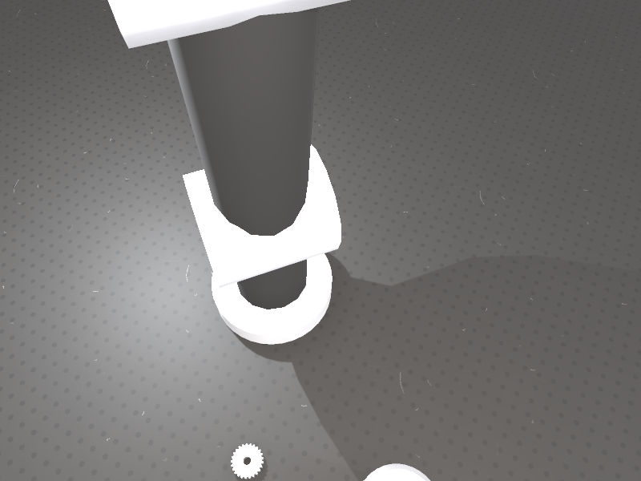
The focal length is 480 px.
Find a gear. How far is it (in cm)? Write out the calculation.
Location: (252, 466)
Edge pixels: (231, 461), (262, 461)
Size in the image = 262 - 231 = 31 px
Physical size ~ 3.1 cm
Distance from the camera = focal length * physical size / size in the image = 480 * 3.1 / 31 = 48.0 cm
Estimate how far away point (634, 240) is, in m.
0.63
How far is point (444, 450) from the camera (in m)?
0.49
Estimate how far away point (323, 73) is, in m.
0.78
